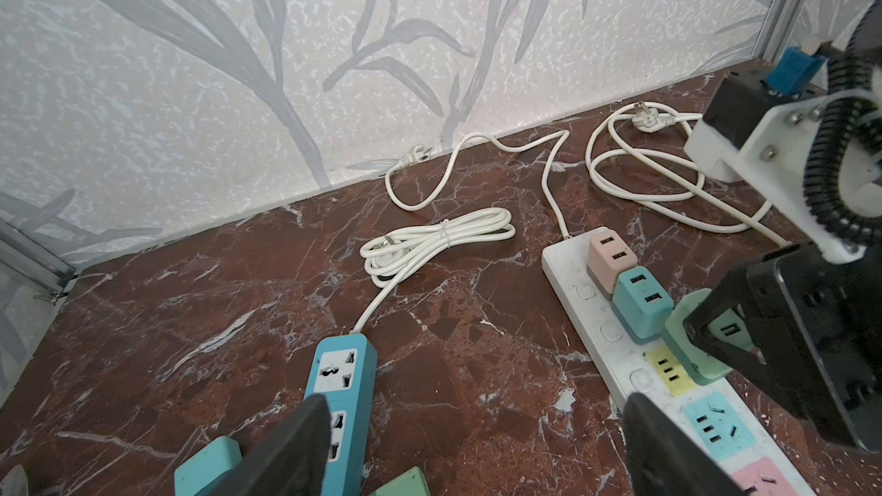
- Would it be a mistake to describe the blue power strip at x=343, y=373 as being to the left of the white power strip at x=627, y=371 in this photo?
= no
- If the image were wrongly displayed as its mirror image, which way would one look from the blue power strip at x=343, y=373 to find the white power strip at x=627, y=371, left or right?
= left
